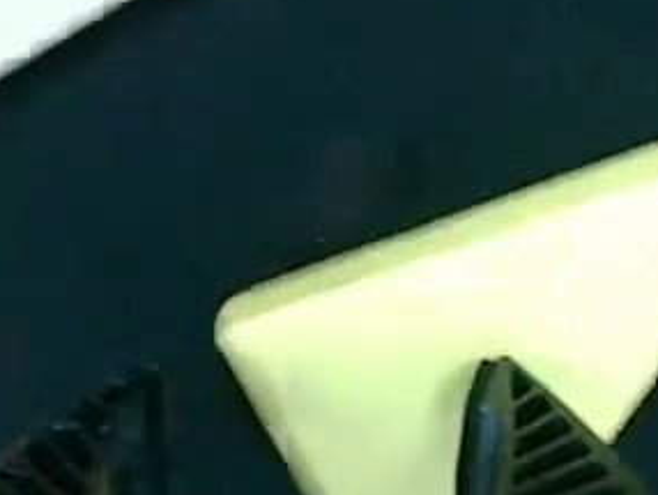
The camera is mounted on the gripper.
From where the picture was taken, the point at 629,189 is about 119 mm away.
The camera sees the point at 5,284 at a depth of 133 mm.
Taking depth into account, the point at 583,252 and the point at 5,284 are 72 mm apart.
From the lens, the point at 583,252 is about 124 mm away.
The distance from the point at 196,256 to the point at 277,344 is 15 mm.
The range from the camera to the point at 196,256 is 130 mm.
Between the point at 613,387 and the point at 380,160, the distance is 42 mm.
